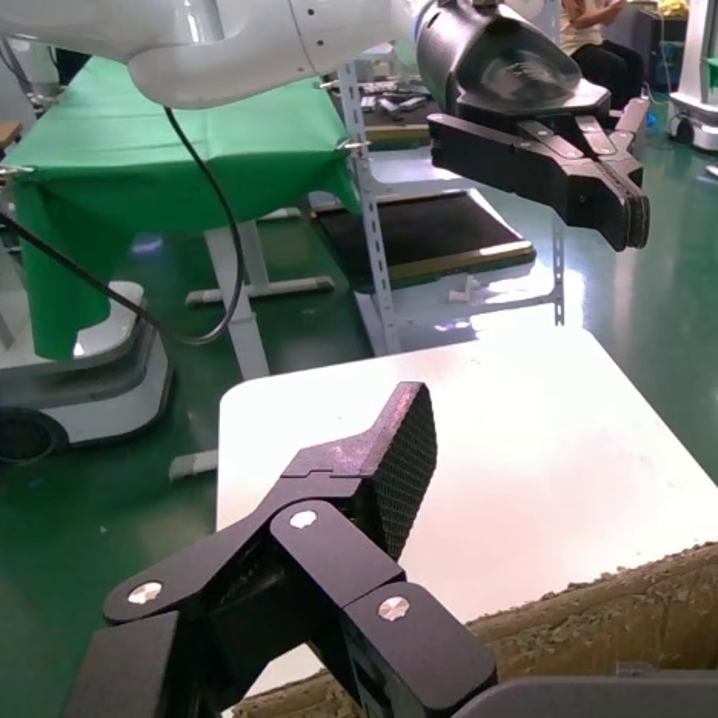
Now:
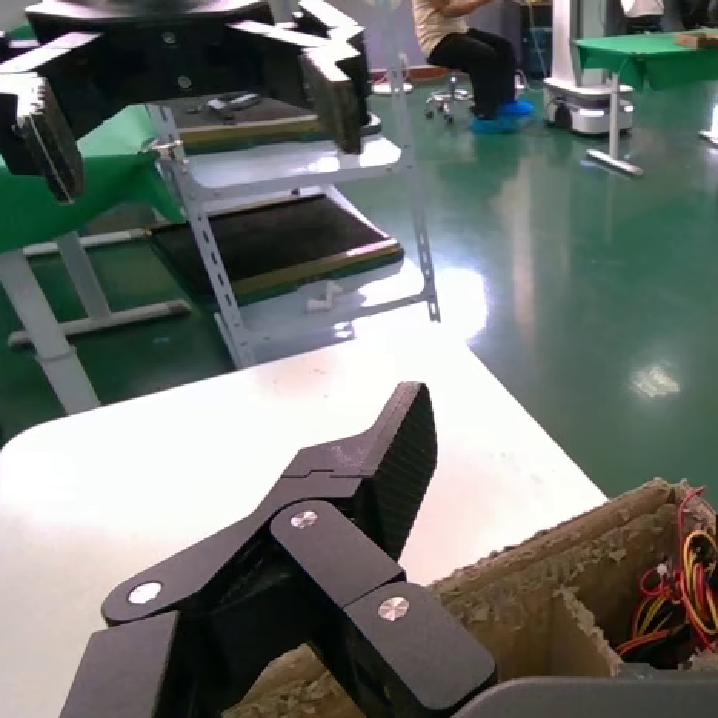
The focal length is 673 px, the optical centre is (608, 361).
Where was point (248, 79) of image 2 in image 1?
moved
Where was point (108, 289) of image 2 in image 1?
[266, 260]
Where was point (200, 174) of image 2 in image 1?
[377, 170]
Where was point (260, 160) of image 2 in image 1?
[424, 160]
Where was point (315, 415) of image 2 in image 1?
[475, 402]
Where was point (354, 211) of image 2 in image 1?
[491, 210]
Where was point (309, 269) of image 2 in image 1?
[451, 262]
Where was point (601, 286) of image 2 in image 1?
[711, 302]
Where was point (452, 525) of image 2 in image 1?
[596, 516]
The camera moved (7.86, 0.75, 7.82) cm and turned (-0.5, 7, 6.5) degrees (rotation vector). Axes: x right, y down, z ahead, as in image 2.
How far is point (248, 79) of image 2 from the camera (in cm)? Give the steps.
Match in image 1: it moved, so can't triangulate
Depth: about 26.2 cm
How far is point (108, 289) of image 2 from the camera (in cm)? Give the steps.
Match in image 1: (266, 260)
Lens distortion: too large to triangulate
Depth: about 241.5 cm
